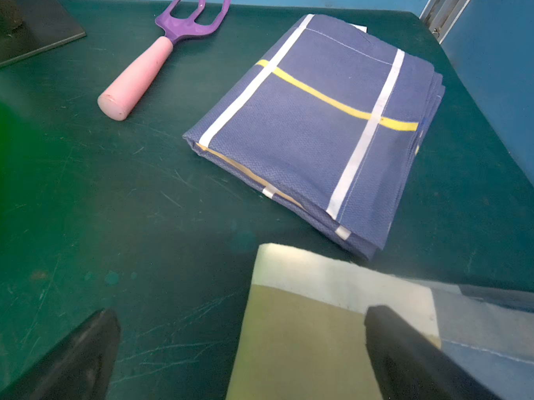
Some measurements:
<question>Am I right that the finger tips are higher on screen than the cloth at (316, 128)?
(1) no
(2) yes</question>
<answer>(1)</answer>
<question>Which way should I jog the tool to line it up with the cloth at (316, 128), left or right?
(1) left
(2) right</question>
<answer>(2)</answer>
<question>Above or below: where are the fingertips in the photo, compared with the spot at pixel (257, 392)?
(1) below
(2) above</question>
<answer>(2)</answer>
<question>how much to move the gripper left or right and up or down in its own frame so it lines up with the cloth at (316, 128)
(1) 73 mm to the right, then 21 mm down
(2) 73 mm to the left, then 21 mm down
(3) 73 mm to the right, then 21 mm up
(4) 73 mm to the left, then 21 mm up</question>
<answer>(3)</answer>
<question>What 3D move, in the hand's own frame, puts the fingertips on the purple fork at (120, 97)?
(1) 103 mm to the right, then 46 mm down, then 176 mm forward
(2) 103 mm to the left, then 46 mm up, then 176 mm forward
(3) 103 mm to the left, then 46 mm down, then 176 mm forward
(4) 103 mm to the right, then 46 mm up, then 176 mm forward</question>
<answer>(2)</answer>
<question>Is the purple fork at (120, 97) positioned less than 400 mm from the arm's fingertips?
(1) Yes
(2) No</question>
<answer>(1)</answer>
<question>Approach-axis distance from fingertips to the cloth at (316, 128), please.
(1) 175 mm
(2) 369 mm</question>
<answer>(1)</answer>
